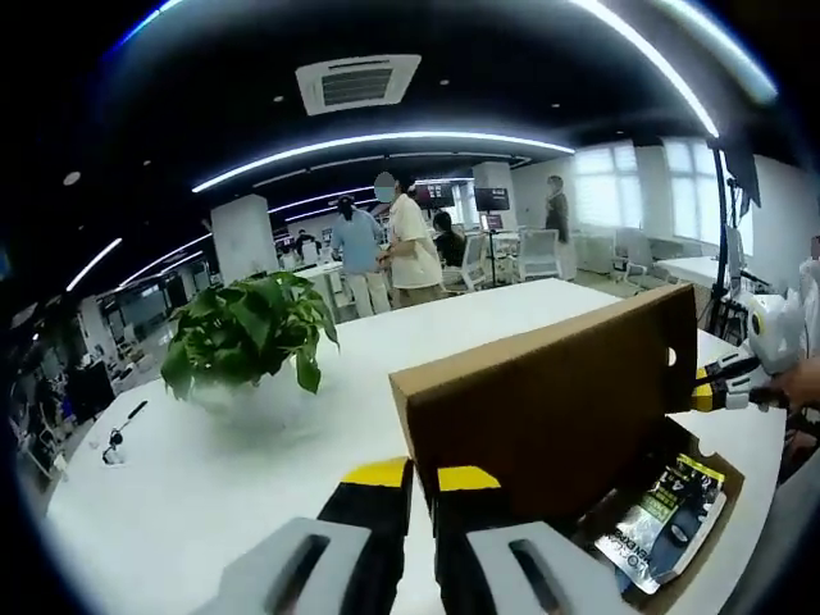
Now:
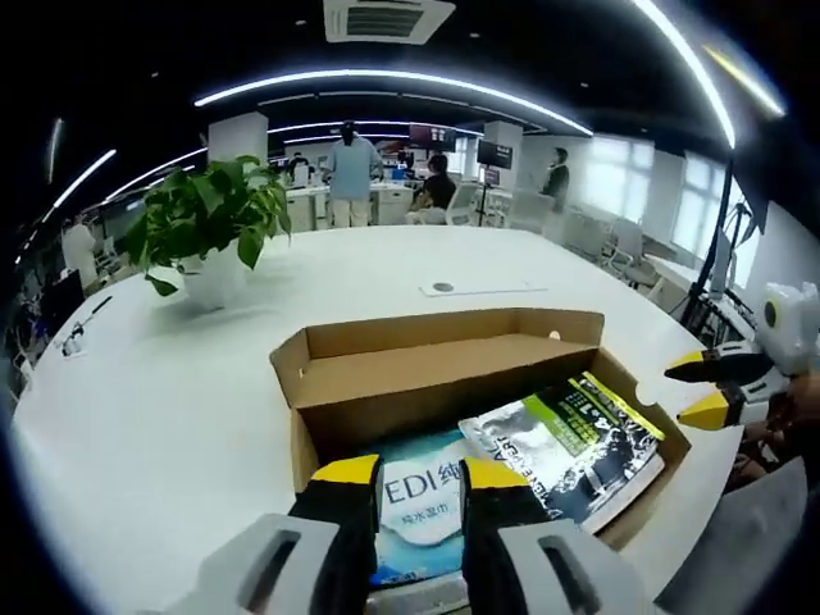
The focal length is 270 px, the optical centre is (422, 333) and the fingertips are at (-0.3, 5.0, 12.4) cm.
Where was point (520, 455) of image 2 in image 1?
[625, 535]
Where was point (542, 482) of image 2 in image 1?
[644, 549]
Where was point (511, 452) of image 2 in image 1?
[618, 536]
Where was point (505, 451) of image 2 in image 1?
[615, 537]
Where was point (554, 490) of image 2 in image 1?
[652, 551]
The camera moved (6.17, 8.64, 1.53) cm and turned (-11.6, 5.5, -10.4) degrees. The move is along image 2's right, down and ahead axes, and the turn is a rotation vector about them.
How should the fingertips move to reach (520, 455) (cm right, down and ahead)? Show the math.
Match in image 1: (625, 535)
Lens distortion: too large to triangulate
Depth by eye ≈ 17.1 cm
Right of the camera ≈ 7.1 cm
Down from the camera ≈ 8.7 cm
From the fingertips = (right, down, depth) − fingertips = (7.1, 8.7, 17.1) − (-0.3, 5.0, 12.4) = (7.4, 3.7, 4.7) cm
If I closed now, would that point be between the fingertips? no
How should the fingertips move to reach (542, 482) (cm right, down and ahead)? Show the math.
Match in image 1: (644, 549)
Lens distortion: too large to triangulate
Depth by eye ≈ 15.0 cm
Right of the camera ≈ 8.1 cm
Down from the camera ≈ 10.1 cm
From the fingertips = (right, down, depth) − fingertips = (8.1, 10.1, 15.0) − (-0.3, 5.0, 12.4) = (8.4, 5.1, 2.6) cm
If I closed now, would that point be between the fingertips? no
